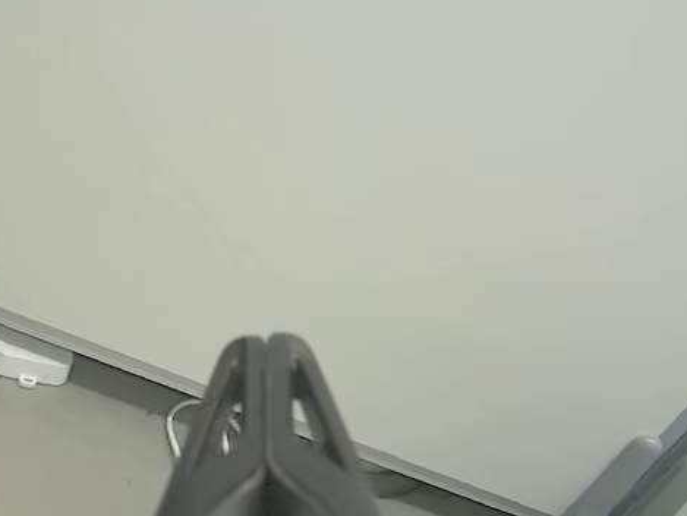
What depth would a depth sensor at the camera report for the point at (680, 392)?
0.855 meters
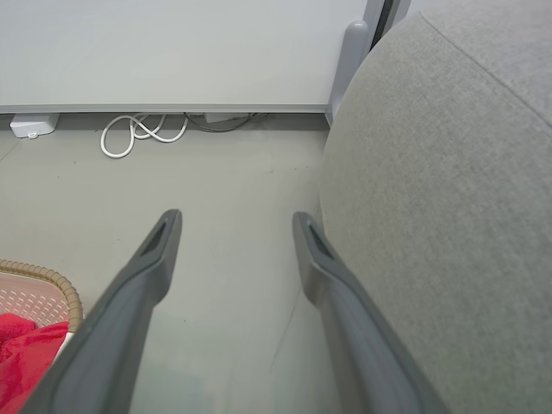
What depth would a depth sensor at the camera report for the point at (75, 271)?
0.402 meters
